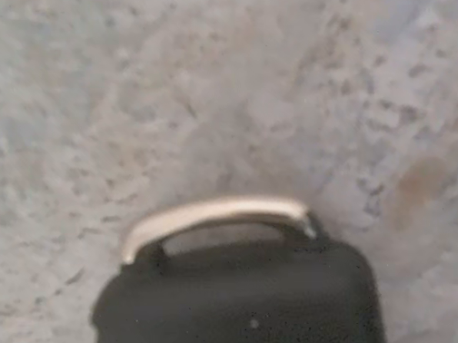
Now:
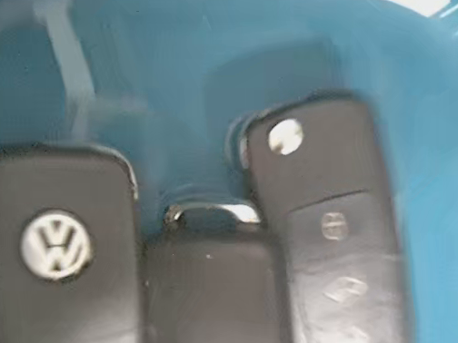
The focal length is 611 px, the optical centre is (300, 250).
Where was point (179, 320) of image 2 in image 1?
moved
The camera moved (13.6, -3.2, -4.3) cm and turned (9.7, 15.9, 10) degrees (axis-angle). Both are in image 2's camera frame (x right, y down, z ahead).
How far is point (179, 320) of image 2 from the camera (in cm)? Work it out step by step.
Same point in image 1: it moved, so can't triangulate
Depth ≈ 11.9 cm
